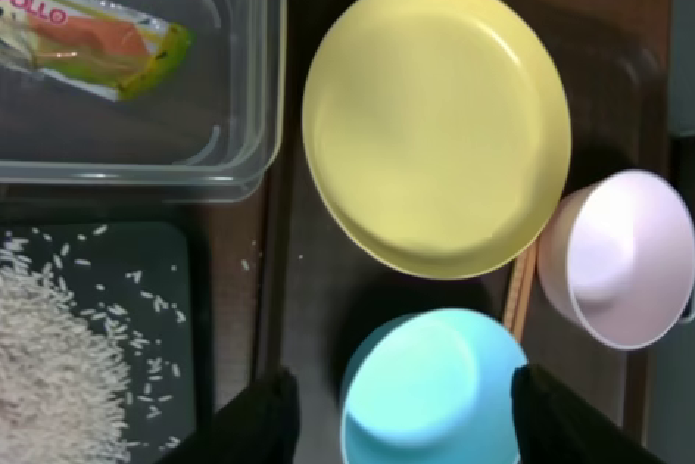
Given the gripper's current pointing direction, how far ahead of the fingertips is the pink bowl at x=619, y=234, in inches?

Approximately 9.9in

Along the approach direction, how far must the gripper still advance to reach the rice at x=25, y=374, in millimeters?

Approximately 99mm

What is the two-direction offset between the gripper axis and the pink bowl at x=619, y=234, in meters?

0.166m right / 0.098m down

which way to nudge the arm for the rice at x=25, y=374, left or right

Left

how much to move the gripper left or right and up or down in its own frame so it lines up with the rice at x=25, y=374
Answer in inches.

7.1in left / 3.7in down

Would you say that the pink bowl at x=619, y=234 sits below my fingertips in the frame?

No

